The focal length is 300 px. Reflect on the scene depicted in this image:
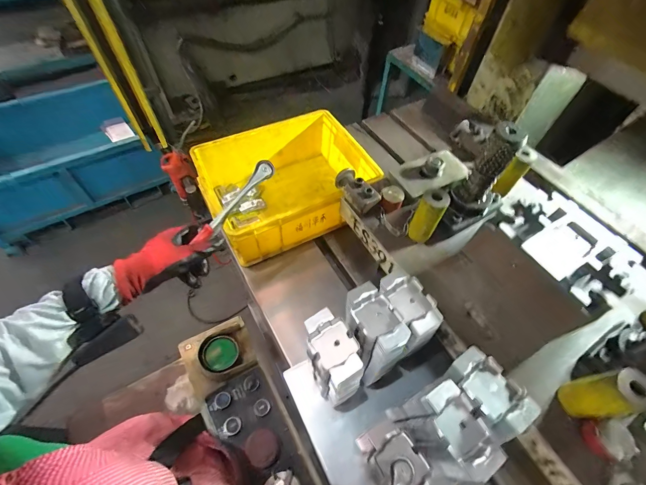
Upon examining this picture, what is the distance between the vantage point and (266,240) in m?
0.62

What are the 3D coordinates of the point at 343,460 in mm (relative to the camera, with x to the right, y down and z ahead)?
(32, 332, 465)

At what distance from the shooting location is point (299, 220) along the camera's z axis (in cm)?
61.7

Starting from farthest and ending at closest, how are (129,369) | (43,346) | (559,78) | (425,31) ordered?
(129,369) → (425,31) → (559,78) → (43,346)

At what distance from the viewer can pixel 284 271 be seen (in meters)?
0.63

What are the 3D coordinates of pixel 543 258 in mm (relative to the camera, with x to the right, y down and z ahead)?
(303, 22, 418)

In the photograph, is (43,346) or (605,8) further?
(43,346)

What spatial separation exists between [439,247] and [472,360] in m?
0.21

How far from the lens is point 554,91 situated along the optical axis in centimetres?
81.3

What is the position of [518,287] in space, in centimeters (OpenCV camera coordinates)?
(28.5, 6.6, 44.3)

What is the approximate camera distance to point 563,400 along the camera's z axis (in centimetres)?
39.4

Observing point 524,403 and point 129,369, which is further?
point 129,369

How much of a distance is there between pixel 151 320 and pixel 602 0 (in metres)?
1.71

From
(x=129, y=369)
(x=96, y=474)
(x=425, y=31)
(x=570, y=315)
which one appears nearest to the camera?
(x=96, y=474)

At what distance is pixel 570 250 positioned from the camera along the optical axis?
0.42m

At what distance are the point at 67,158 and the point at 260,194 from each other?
1.49m

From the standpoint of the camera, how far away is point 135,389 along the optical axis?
128.1 cm

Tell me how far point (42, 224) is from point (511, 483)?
7.691 feet

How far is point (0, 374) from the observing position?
32.1cm

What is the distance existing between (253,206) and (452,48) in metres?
1.09

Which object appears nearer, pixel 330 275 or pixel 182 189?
pixel 330 275

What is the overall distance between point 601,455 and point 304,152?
0.76 m

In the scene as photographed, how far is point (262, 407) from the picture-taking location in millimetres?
606
